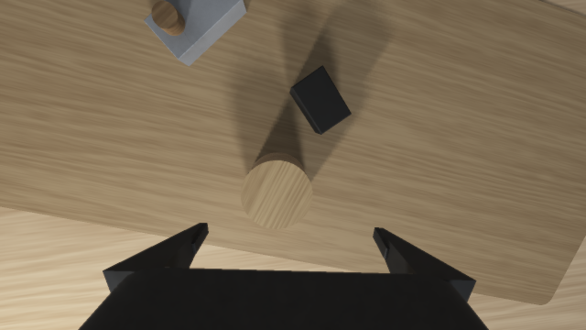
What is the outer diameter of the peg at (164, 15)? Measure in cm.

1.8 cm.

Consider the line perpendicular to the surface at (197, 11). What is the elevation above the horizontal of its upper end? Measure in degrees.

90°.

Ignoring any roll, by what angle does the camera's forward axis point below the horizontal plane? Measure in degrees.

78°.

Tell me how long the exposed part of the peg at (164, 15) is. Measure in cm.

1.3 cm.

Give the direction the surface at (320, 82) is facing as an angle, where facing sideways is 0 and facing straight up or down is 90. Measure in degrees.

90°.

